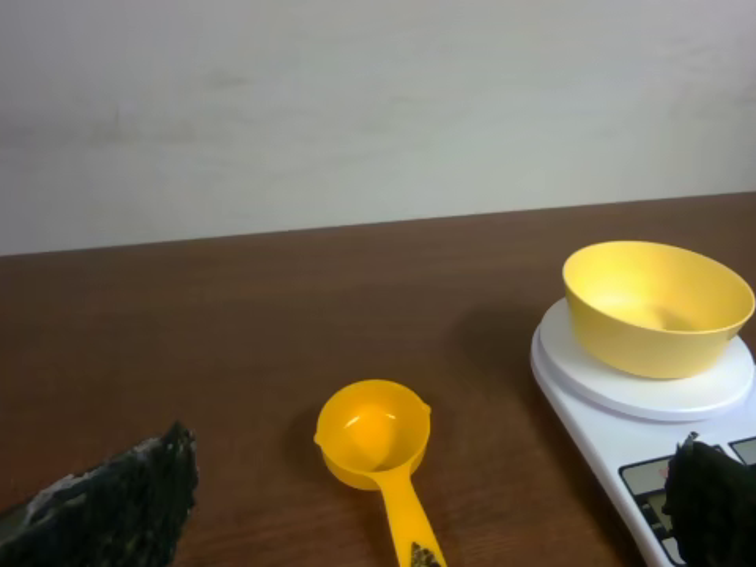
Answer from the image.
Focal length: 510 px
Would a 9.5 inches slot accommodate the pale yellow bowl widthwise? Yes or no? Yes.
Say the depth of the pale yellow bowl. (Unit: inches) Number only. 15.1
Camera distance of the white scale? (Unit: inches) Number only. 12.1
